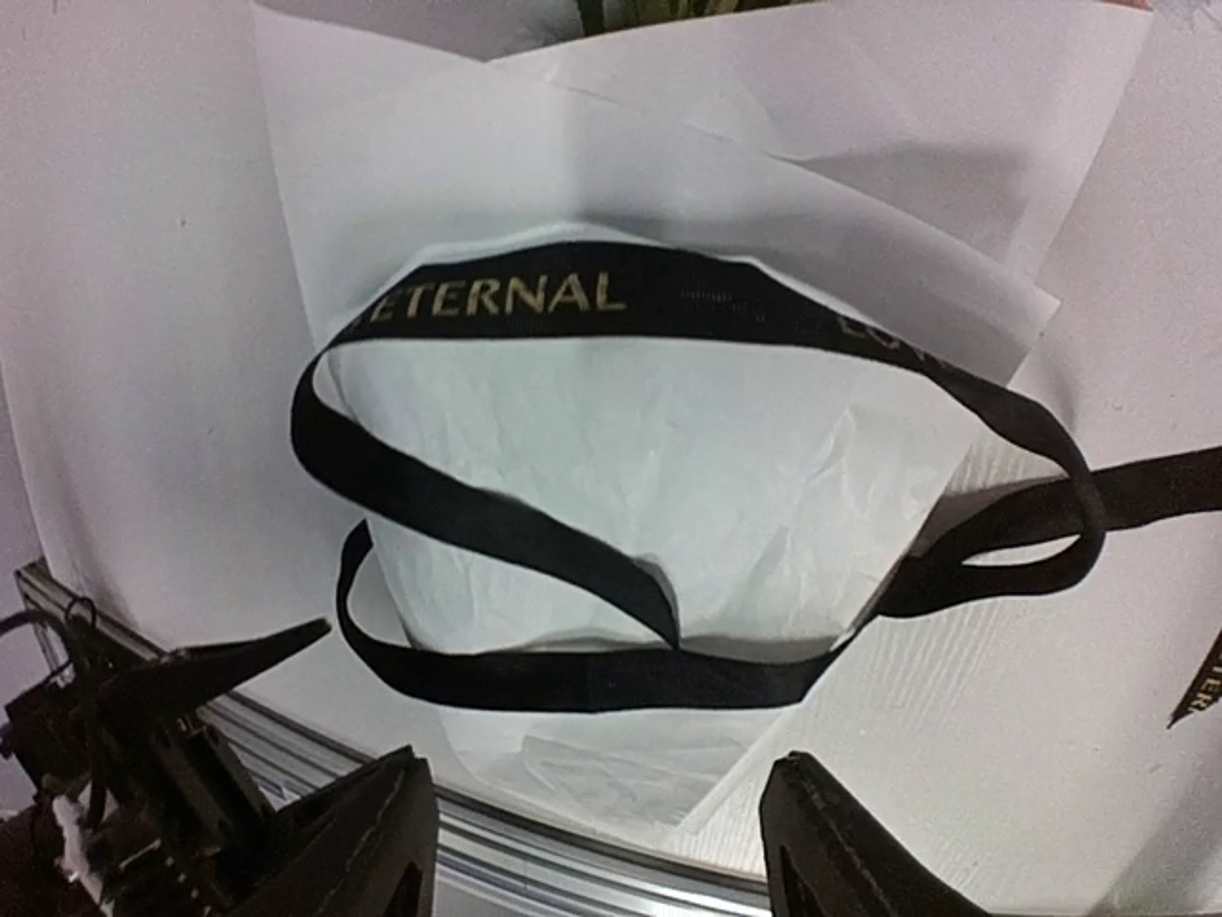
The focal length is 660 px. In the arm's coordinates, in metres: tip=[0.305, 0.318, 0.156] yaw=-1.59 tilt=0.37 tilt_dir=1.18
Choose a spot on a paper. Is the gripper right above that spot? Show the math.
Paper: pixel (631, 440)
Where the gripper would land: (731, 518)
Error right in the image ≈ -0.029 m
Error up in the image ≈ 0.023 m
Image right, in the arm's axes = (cos(yaw), sin(yaw)) = (cos(-1.59), sin(-1.59)) = (-0.019, -1.000)
Image up, in the arm's axes = (-sin(yaw), cos(yaw)) = (1.000, -0.019)
Move = error right × image right + error up × image up = -0.029 × (-0.019, -1.000) + 0.023 × (1.000, -0.019) = (0.024, 0.029) m
Goal = tip + move = (0.305, 0.318) + (0.024, 0.029) = (0.329, 0.347) m
Distance to move = √(0.024² + 0.029²) = 0.038 m
Lined up (within 0.02 m)? 0.038 ≥ 0.02, so no
